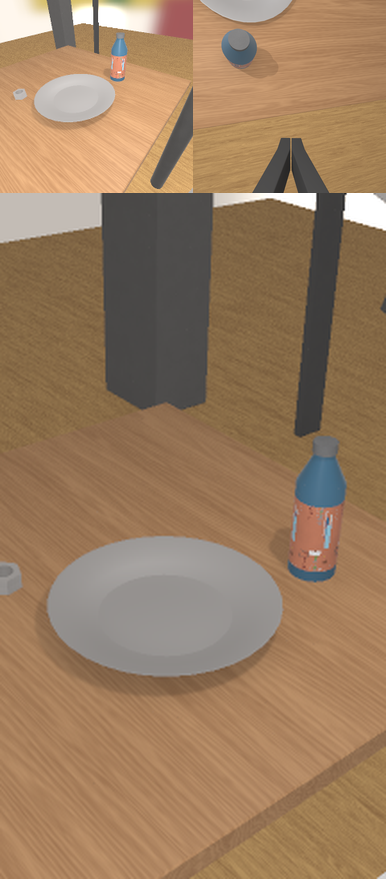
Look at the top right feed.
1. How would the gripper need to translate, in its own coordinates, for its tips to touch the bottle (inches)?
left: 3.0 / up: 3.3 / forward: 4.9
